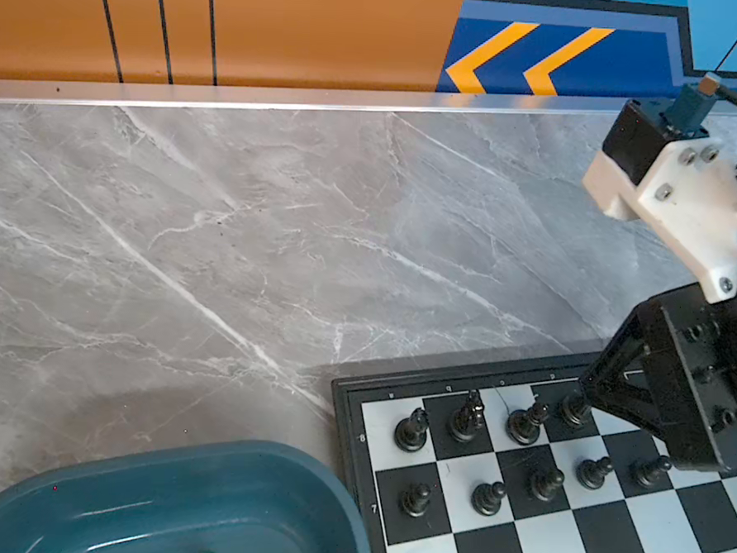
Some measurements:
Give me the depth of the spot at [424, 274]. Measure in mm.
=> 395 mm.
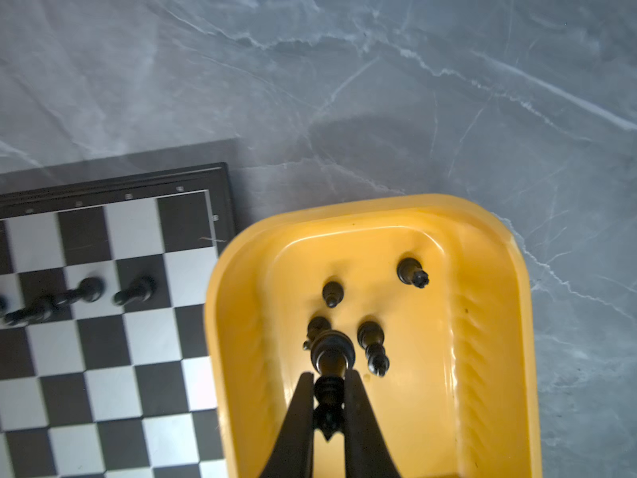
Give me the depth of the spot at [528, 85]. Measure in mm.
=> 177 mm.
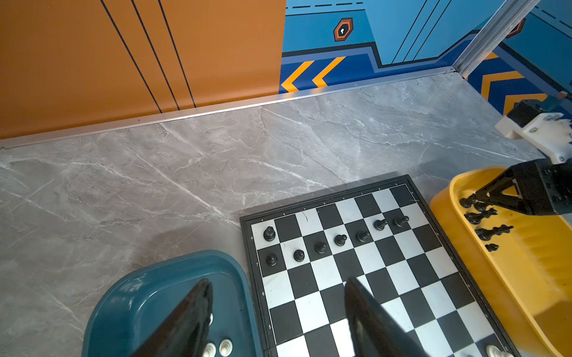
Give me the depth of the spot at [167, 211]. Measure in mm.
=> 328 mm.
